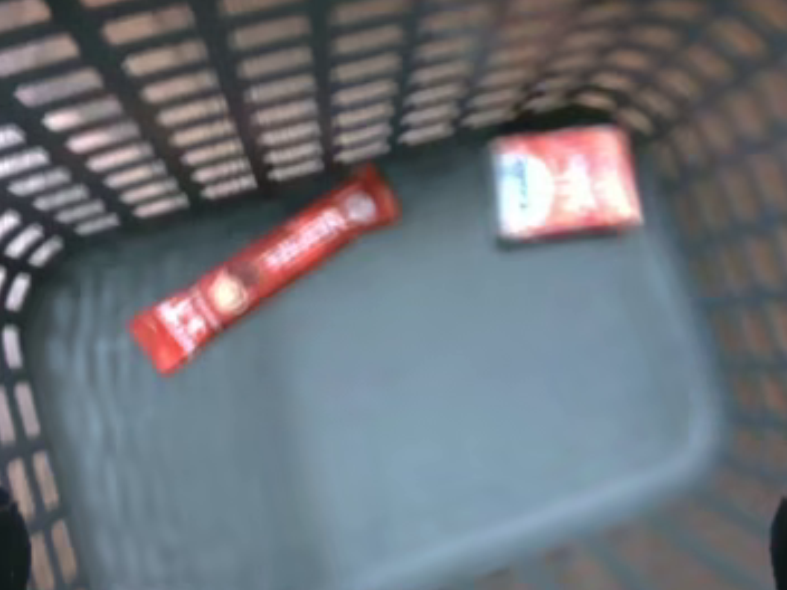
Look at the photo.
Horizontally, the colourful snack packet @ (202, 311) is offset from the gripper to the left.
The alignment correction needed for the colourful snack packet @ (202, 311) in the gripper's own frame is 10.7 cm to the left and 11.5 cm down.
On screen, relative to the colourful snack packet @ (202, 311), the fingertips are lower.
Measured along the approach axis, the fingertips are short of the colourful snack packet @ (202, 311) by 26.3 cm.
